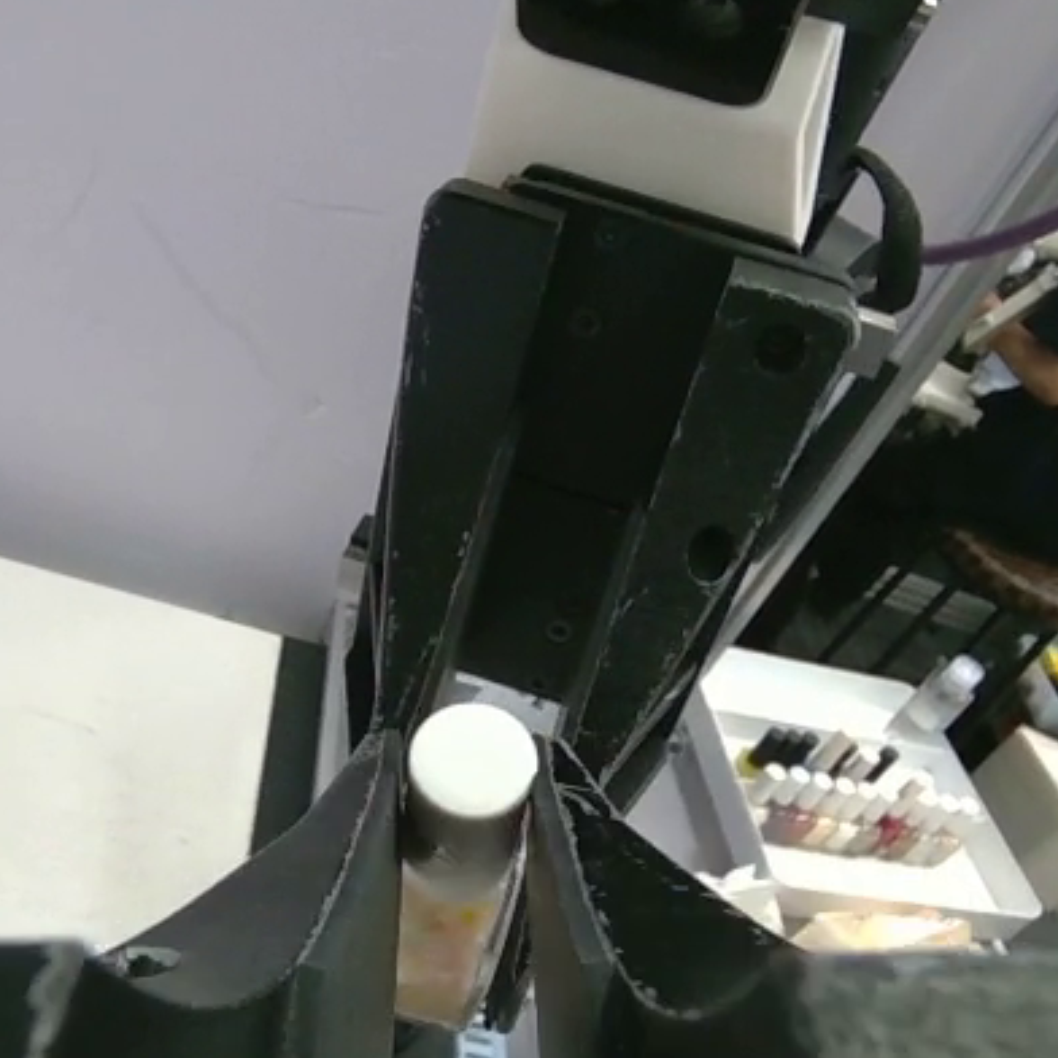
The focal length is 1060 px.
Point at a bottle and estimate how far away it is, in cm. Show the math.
Location: (937, 703)
Opposite edges: (914, 729), (973, 662)
Size in the image = sqrt((973 - 914)^2 + (729 - 662)^2) = 89 px
Physical size ≈ 7.9 cm
Depth = focal length * physical size / size in the image = 1060 * 7.9 / 89 = 94.1 cm
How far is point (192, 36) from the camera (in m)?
0.593
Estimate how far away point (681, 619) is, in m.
0.172
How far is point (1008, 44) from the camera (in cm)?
62.5
